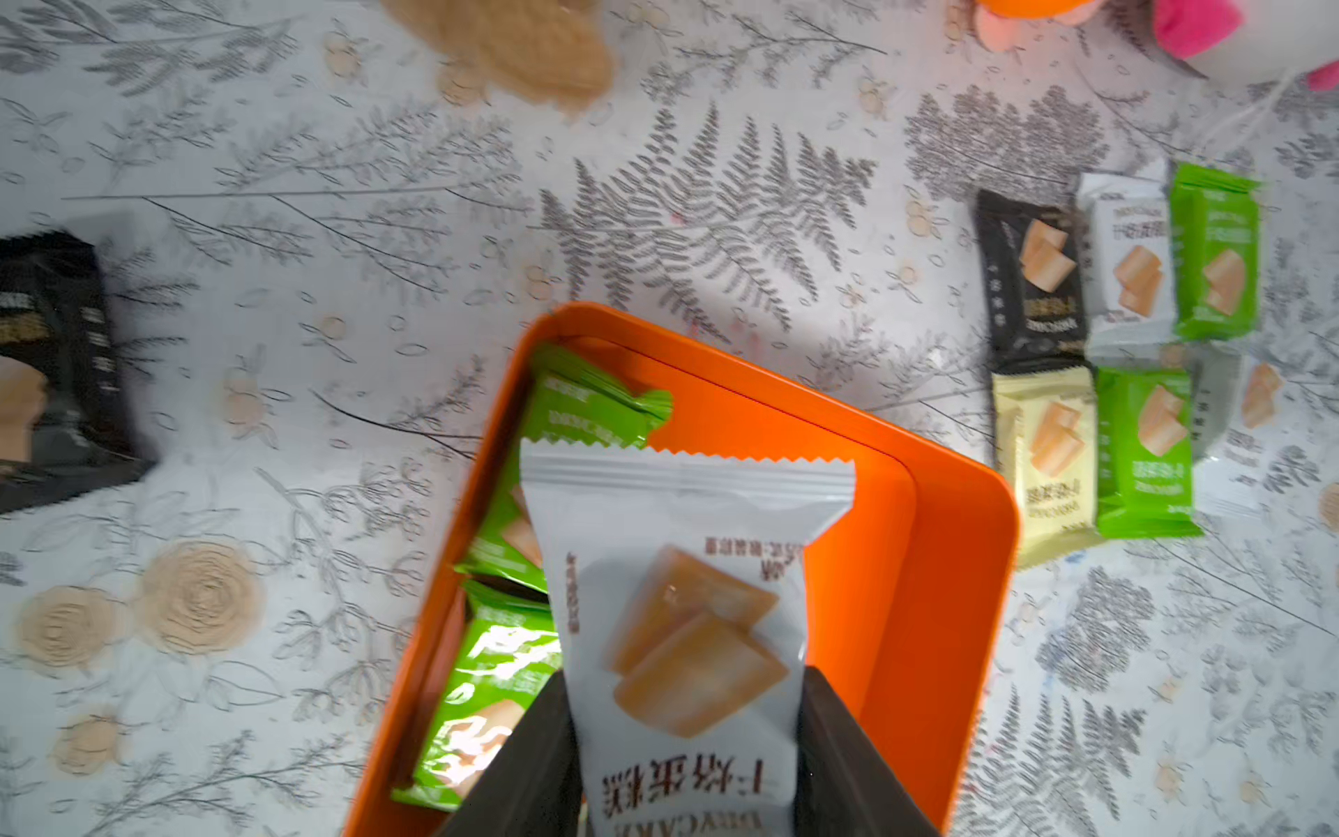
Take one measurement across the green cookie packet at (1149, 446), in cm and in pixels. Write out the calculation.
Physical size ≈ 7.8 cm
Endpoints: (1149, 371), (1149, 537)
Apparent size = 537 − 371 = 166 px
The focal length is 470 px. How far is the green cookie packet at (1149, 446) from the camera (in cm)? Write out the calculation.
Distance = focal length × physical size / apparent size = 470 × 7.8 / 166 = 22.1 cm
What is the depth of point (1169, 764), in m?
0.25
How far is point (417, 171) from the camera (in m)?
0.19
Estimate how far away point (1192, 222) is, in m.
0.24
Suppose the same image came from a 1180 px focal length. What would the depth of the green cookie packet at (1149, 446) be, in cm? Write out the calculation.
Distance = focal length × physical size / apparent size = 1180 × 7.8 / 166 = 55.4 cm
